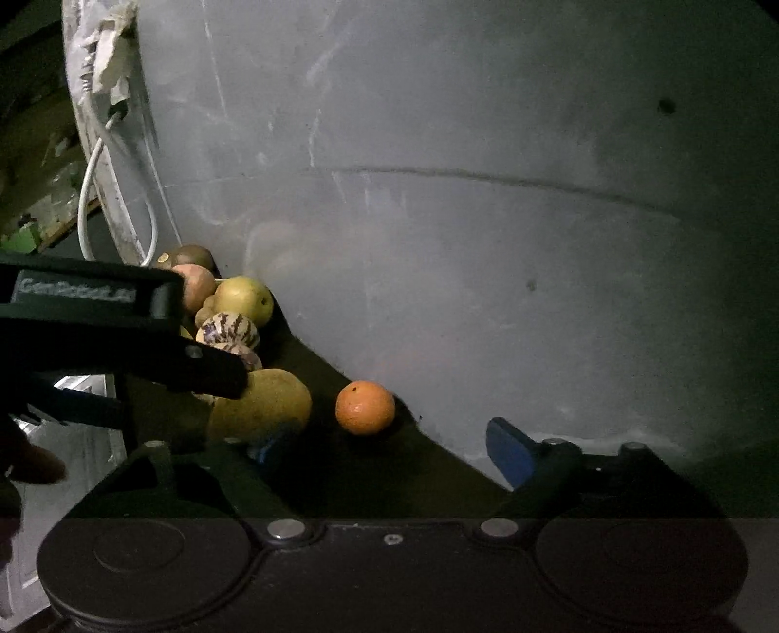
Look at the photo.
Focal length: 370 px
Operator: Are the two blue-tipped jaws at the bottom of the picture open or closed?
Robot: The jaws are open, with a wide gap between them.
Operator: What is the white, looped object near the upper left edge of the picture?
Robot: A white cable.
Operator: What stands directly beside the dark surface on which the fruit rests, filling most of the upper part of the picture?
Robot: A grey wall.
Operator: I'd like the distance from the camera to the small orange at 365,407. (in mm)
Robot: 190 millimetres.
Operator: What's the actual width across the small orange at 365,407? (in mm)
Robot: 34 millimetres.
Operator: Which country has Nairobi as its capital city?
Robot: Nairobi is the capital city of Kenya.
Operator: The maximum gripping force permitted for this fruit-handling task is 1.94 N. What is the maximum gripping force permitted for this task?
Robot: The maximum permitted gripping force is 1.94 N.
